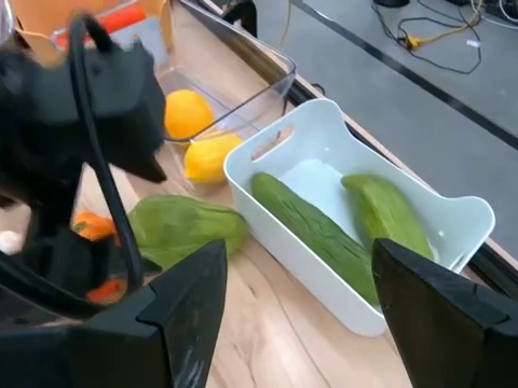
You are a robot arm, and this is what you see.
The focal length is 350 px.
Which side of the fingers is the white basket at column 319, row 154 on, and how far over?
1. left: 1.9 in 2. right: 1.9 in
2
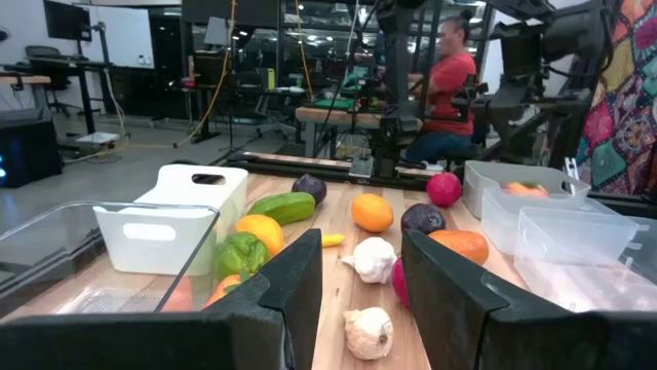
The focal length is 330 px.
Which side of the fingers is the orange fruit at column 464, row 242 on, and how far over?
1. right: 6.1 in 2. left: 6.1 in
1
